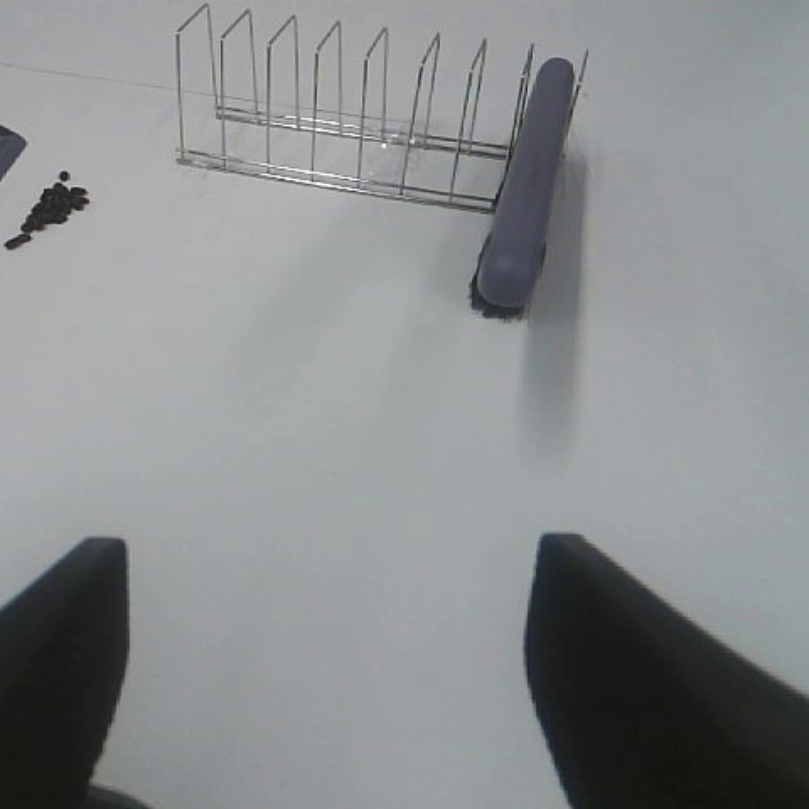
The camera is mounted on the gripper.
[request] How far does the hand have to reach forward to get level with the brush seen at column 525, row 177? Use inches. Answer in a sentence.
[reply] Measured along the approach axis, the fingertips are short of the brush seen at column 525, row 177 by 15.9 in.
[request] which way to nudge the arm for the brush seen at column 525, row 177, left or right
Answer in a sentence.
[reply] Relative to the end effector, the brush seen at column 525, row 177 falls on the right.
